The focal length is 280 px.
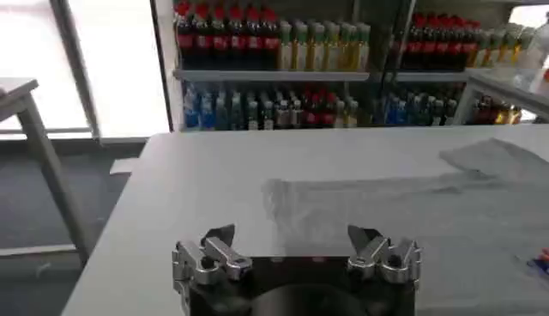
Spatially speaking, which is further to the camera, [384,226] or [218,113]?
[218,113]

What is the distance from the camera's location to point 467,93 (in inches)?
50.45

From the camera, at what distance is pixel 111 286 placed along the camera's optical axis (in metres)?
0.276

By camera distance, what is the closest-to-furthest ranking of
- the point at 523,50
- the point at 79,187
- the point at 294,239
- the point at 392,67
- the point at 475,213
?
1. the point at 294,239
2. the point at 475,213
3. the point at 392,67
4. the point at 523,50
5. the point at 79,187

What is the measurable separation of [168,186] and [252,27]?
977mm

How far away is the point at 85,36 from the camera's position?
1626 mm

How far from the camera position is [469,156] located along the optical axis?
534 millimetres

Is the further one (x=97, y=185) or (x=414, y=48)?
(x=97, y=185)

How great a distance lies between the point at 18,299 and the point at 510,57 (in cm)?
243.0

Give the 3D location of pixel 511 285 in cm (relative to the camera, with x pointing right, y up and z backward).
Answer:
(24.7, -12.9, -29.3)

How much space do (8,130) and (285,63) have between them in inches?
75.27

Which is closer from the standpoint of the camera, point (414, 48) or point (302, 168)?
point (302, 168)

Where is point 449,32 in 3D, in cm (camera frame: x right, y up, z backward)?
(82.2, 60.9, -132.1)

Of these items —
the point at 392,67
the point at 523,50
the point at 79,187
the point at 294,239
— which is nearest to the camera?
the point at 294,239

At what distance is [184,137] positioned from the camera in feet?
1.812

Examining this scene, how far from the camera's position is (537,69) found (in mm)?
1031

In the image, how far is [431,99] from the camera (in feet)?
4.819

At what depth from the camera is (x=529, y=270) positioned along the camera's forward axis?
1.027 ft

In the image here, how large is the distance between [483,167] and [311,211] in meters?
0.349

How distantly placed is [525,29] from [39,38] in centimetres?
267.4

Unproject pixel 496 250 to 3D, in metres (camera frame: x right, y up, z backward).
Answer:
(0.265, -0.106, -0.336)

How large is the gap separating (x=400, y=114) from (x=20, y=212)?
2.035 metres

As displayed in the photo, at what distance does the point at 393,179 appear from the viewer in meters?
0.458
